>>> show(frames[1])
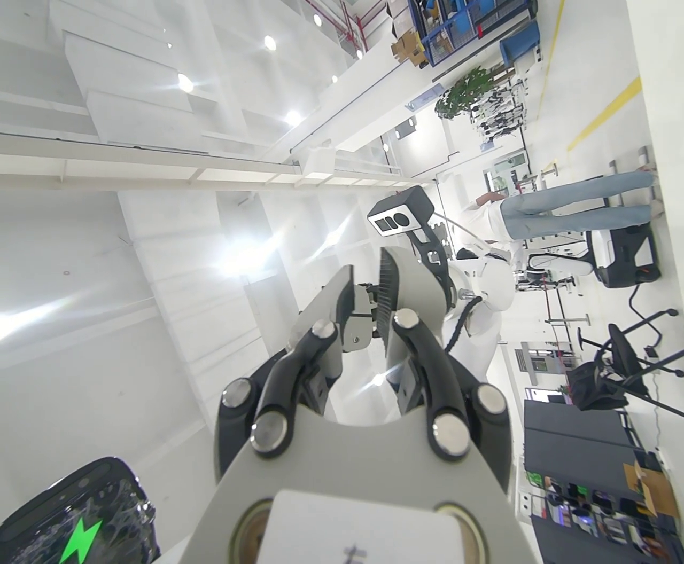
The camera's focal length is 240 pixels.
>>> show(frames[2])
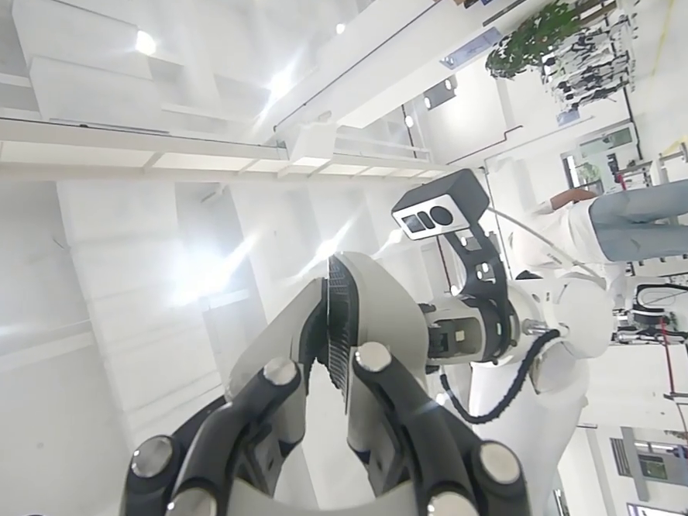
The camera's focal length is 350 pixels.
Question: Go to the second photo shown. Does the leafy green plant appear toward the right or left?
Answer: Right.

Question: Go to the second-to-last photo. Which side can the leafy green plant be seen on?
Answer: Right.

